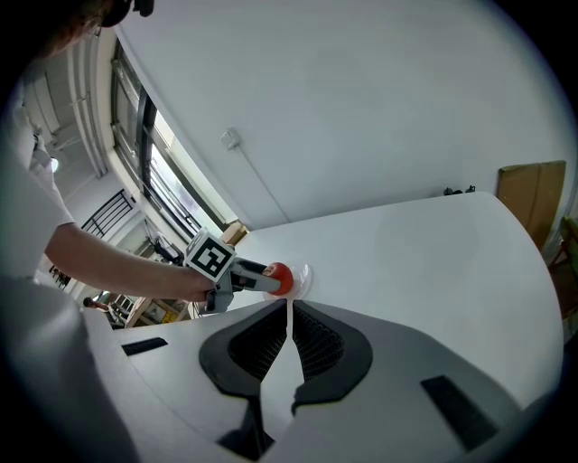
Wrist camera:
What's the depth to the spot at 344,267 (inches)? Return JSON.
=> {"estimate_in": 11.6}
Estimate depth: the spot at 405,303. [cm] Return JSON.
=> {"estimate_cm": 16.7}
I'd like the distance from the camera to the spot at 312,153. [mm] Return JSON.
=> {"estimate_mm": 466}
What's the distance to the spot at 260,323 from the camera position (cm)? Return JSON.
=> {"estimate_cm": 6.8}
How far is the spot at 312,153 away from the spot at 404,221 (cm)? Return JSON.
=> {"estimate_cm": 38.0}
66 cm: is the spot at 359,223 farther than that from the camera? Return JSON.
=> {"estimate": false}
